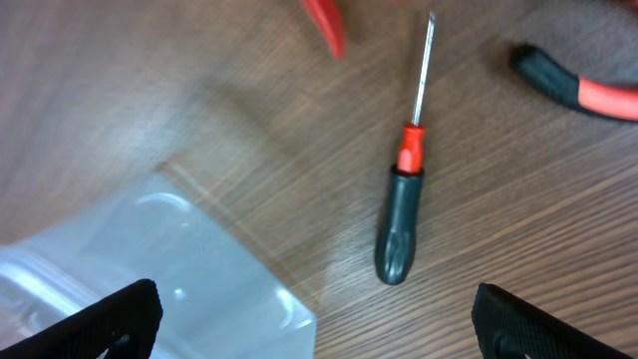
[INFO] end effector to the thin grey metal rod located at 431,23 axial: 0.088 meters.
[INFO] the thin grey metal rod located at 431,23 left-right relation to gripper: Right.
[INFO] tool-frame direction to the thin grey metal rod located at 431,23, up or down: Up.
